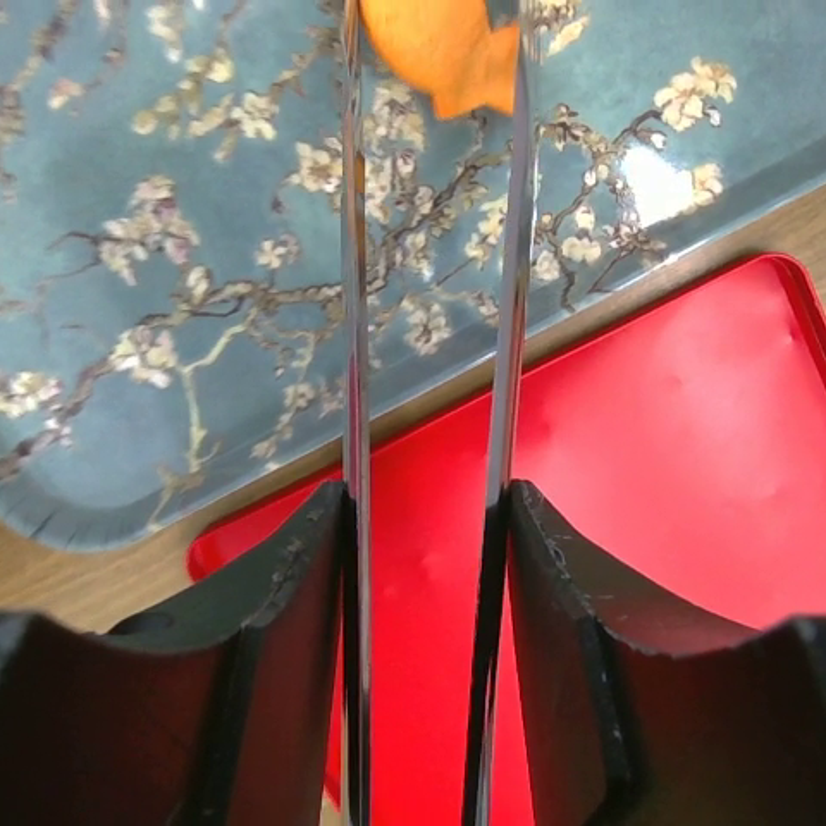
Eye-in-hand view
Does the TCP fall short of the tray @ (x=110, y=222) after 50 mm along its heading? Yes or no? Yes.
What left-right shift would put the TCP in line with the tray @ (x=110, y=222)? 113 mm left.
